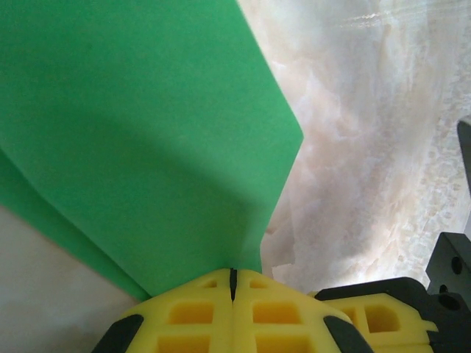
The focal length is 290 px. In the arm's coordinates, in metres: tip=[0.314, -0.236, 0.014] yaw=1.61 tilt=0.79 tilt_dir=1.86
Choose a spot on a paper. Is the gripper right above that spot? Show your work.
Paper: at (147, 125)
Spot straight below the gripper: (228, 281)
Gap right in the image ≈ -0.025 m
Gap up in the image ≈ 0.052 m
Image right, in the arm's axes = (cos(yaw), sin(yaw)) = (cos(1.61), sin(1.61)) = (-0.039, 0.999)
Image up, in the arm's axes = (-sin(yaw), cos(yaw)) = (-0.999, -0.039)
Move = gap right × image right + gap up × image up = -0.025 × (-0.039, 0.999) + 0.052 × (-0.999, -0.039) = (-0.051, -0.027) m
Target = tip + move = (0.314, -0.236) + (-0.051, -0.027) = (0.263, -0.263) m
Distance to move = √((-0.051)² + (-0.027)²) = 0.058 m
Lined up (within 0.02 m)? 0.058 ≥ 0.02, so no
